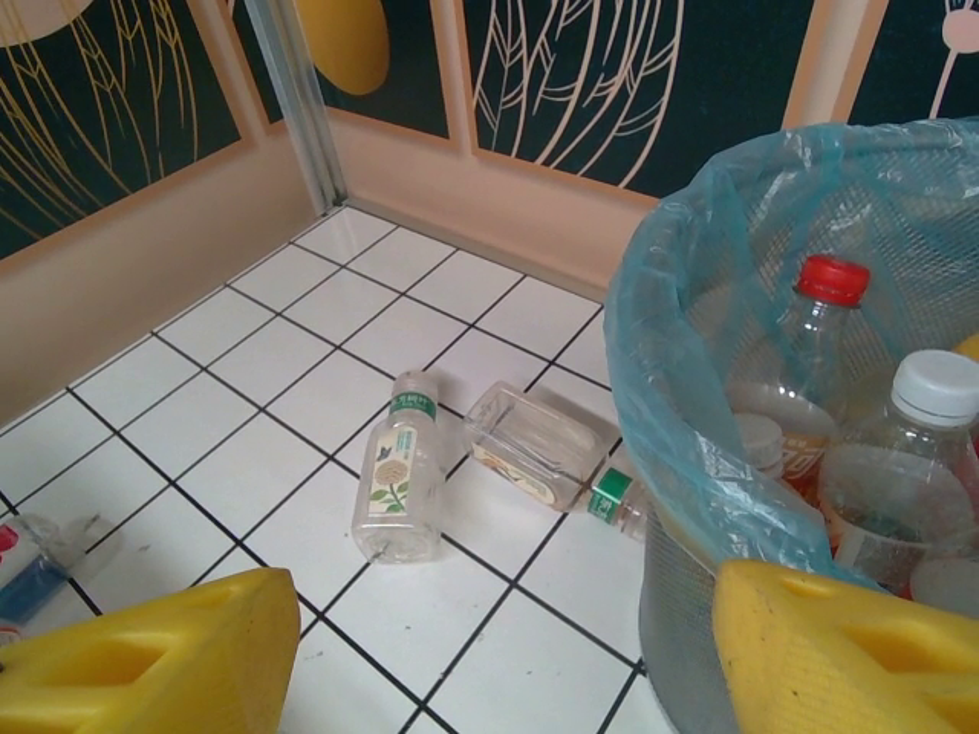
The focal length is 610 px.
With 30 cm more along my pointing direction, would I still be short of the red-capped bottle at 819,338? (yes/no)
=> No
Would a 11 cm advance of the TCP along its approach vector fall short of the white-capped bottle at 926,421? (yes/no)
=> Yes
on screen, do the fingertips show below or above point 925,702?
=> Above
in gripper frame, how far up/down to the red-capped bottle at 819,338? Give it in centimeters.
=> down: 5.2
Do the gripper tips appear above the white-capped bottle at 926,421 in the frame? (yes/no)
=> No
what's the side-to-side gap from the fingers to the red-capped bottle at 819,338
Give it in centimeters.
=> right: 17.0
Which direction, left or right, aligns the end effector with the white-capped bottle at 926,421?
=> right
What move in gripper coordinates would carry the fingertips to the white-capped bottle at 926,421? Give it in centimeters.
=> right: 17.9, down: 5.7 and forward: 14.7
